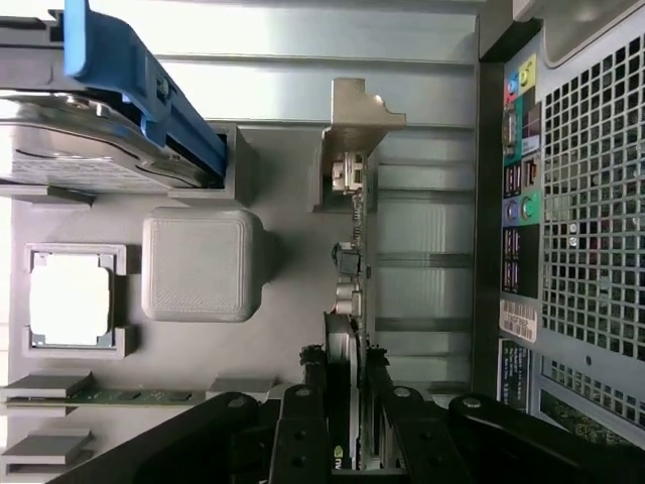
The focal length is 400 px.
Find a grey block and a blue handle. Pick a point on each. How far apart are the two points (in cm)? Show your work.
Grey block: at (196, 264), depth ≈ 9.6 cm
Blue handle: at (141, 86), depth ≈ 9.5 cm
Gap in the image plane ≈ 4.5 cm
Depth gap = 9.6 − 9.5 = 0.1 cm
Straight-line distance = √(gap in the image plane² + depth gap²) = √(4.5² + 0.1²) = 4.5 cm
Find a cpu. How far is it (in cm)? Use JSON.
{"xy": [68, 297], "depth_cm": 21.7}
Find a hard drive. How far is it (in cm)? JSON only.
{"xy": [70, 151], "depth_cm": 12.4}
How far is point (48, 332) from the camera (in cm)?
21.7
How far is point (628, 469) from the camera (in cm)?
7.4
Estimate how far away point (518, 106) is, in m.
0.209
